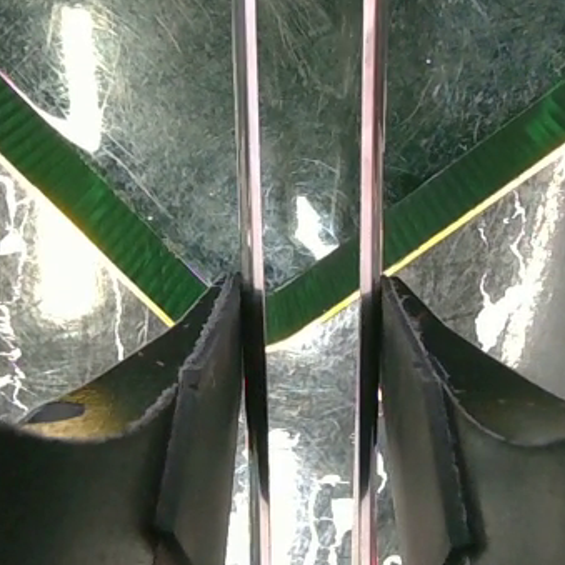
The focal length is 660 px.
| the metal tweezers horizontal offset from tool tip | 1.1 cm left. |
